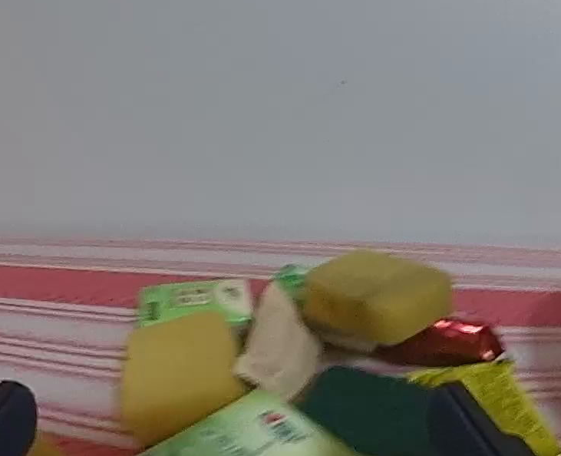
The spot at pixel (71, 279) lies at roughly 337 mm from the camera.
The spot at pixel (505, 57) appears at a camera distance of 348 mm.
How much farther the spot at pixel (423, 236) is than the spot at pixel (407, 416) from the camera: 226 mm.
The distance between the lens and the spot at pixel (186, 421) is 188 mm.
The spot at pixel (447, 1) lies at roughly 330 mm from the camera.
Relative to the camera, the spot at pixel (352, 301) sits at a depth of 225 mm.
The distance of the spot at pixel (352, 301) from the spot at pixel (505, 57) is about 267 mm.
